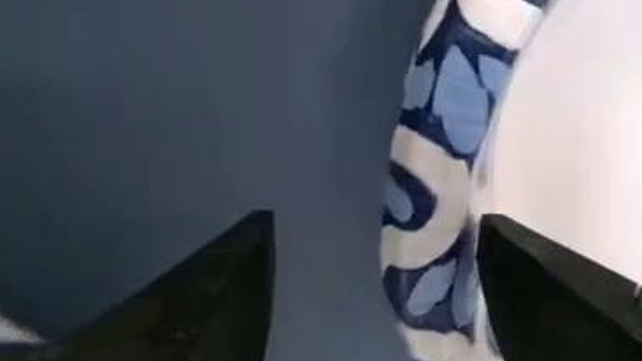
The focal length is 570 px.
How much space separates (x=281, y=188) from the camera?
0.438ft

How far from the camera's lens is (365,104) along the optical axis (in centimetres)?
12.5

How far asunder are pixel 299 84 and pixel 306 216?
0.033m

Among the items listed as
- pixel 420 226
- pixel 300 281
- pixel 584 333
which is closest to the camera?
pixel 584 333

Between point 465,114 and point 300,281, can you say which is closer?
point 465,114

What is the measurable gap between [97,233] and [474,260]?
85mm

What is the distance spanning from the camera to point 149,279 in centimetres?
14.0

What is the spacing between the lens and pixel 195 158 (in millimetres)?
128

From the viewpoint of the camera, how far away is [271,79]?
121 millimetres

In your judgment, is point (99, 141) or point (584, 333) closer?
point (584, 333)

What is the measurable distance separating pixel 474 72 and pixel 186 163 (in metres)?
0.069

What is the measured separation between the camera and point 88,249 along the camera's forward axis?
0.440ft

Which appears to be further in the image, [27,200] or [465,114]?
[27,200]

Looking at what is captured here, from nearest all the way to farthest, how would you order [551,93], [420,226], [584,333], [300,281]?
1. [584,333]
2. [420,226]
3. [551,93]
4. [300,281]

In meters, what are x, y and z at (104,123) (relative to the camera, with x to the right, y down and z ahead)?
(-0.047, -0.012, 0.121)

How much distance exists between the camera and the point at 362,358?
16.2cm

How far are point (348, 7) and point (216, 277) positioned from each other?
0.064m

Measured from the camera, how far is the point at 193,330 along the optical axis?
0.208 feet

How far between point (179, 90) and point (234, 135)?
0.016m

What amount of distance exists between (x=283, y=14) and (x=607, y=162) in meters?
0.081

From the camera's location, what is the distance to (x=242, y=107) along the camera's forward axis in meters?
0.124

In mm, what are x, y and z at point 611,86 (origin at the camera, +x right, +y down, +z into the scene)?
(63, -20, 120)

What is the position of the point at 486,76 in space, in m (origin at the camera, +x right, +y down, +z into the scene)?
(0.026, -0.016, 0.087)
